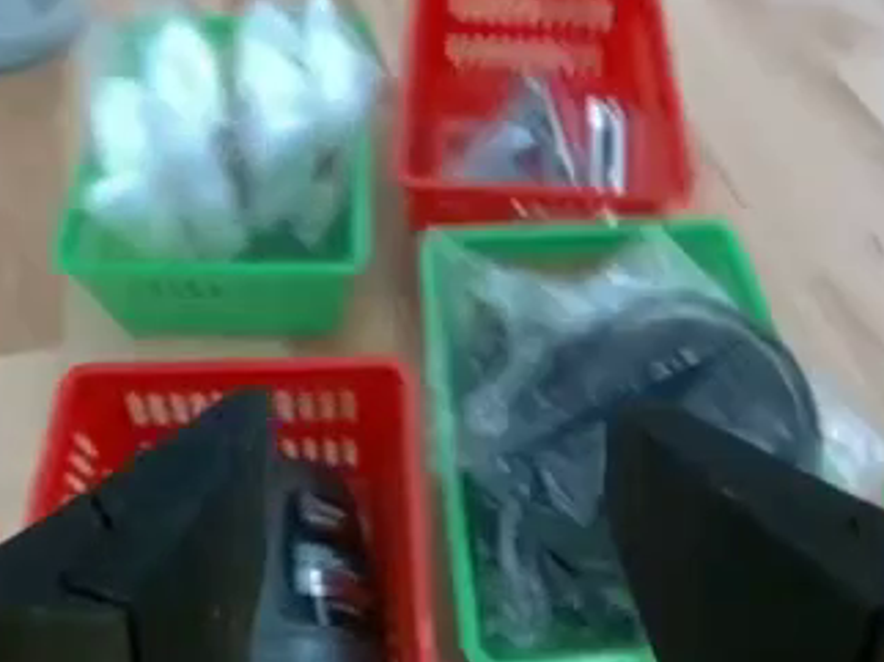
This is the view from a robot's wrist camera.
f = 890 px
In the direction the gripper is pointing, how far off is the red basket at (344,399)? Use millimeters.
~165 millimeters
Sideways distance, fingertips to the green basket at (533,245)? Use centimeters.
Right: 5.4 centimeters
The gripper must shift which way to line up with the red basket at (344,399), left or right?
Left
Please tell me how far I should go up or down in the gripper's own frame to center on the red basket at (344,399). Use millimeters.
Down: 88 millimeters
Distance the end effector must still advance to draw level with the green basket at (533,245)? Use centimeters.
~21.0 centimeters
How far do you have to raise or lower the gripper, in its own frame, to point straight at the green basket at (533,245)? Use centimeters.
Down: 5.1 centimeters
